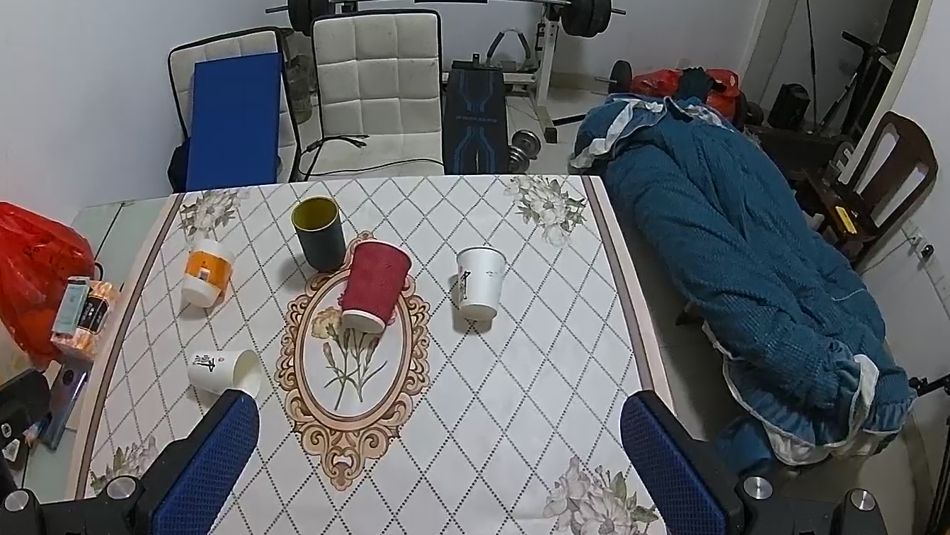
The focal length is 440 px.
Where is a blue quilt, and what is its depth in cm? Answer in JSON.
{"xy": [794, 322], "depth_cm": 89.7}
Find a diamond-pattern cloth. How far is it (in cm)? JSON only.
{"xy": [522, 395], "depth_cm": 54.4}
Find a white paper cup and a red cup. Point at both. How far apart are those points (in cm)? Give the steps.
White paper cup: at (479, 264), depth ≈ 59.8 cm
Red cup: at (377, 274), depth ≈ 57.9 cm
Difference in the image plane ≈ 13.8 cm
Depth difference = 59.8 − 57.9 = 1.9 cm
Total distance = √(difference in the image plane² + depth difference²) = √(13.8² + 1.9²) = 13.9 cm
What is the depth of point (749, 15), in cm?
189.8
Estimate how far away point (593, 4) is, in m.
1.615
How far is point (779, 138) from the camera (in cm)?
215.8
